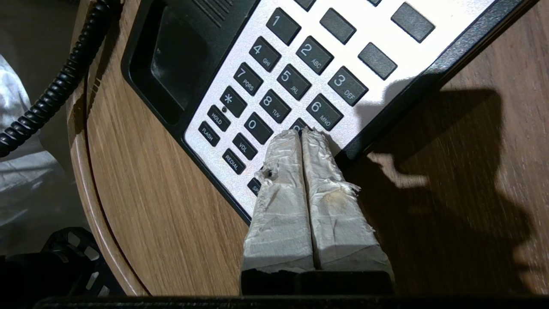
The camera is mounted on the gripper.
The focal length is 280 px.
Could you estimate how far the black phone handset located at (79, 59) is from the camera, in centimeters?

21.3 cm.

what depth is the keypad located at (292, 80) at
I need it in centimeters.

12.0 cm.

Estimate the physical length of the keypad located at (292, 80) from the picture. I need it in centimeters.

1.4 cm.

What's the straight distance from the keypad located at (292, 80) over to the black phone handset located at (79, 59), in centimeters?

18.9 cm.

